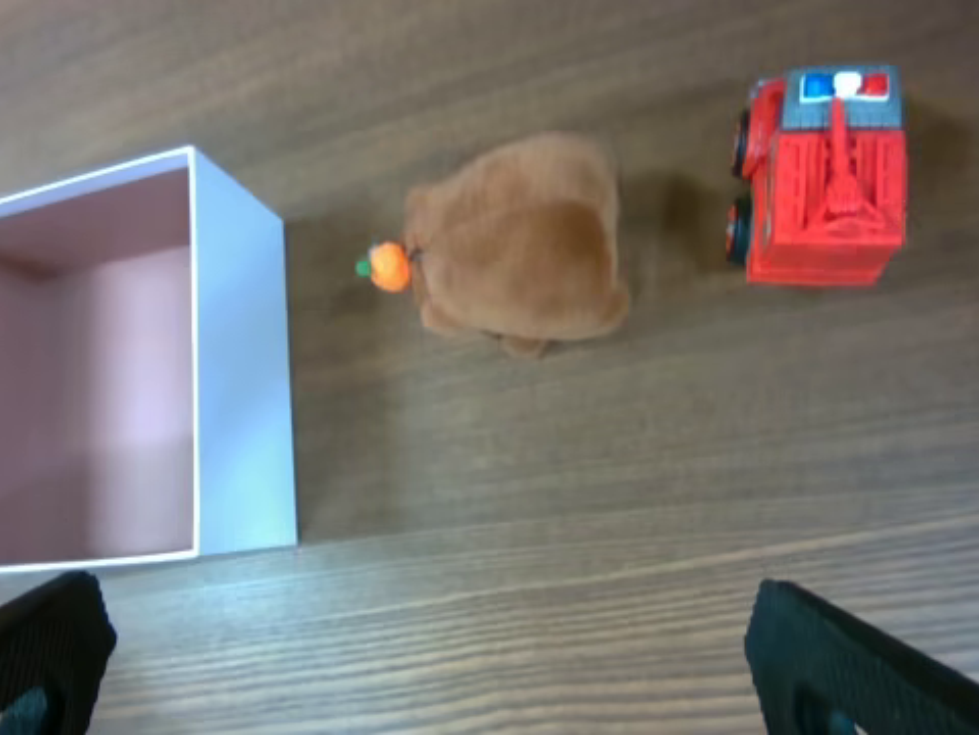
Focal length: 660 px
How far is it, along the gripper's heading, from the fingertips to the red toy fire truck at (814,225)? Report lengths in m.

around 0.181 meters

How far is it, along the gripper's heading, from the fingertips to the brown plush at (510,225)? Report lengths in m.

around 0.192 meters

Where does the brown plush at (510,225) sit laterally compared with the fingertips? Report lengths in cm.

right: 3.2 centimeters

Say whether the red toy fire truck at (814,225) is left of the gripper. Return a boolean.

false

